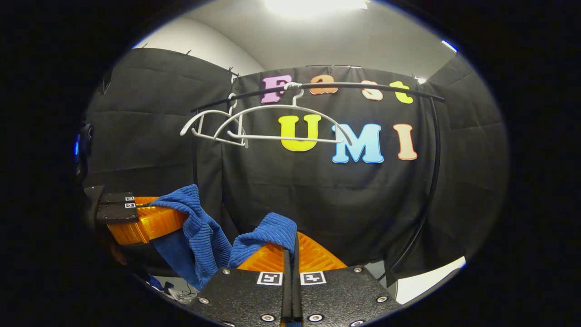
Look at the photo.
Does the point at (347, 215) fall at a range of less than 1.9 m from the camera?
Yep
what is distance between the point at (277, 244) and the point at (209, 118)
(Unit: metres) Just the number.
1.127
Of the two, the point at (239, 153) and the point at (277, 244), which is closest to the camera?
point at (277, 244)
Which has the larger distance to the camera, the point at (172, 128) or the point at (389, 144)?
point at (389, 144)
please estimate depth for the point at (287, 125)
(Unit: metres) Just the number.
1.027
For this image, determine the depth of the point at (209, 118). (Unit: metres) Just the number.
0.920
